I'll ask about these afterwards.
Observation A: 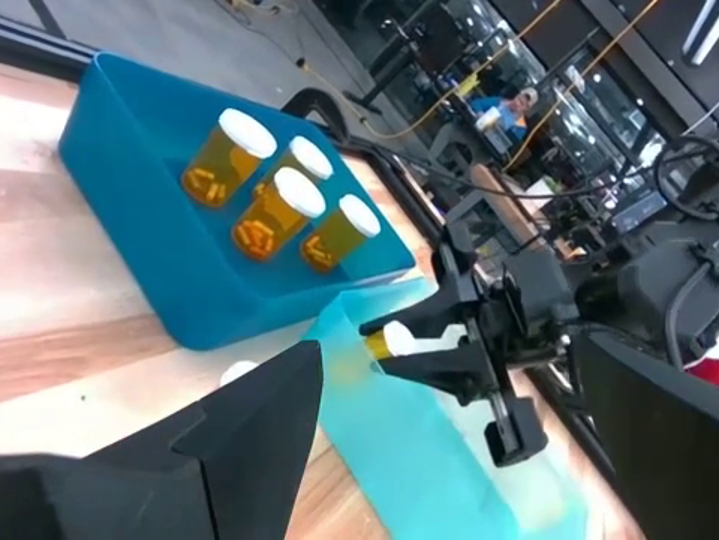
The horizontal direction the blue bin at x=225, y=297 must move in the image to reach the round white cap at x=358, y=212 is right.
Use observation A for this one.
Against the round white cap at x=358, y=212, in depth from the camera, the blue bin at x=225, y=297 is closer.
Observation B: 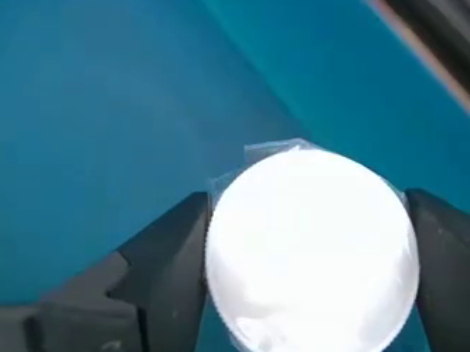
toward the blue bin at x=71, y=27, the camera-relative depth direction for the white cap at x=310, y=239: farther
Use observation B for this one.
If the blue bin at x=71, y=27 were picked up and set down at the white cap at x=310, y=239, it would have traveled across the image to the right.
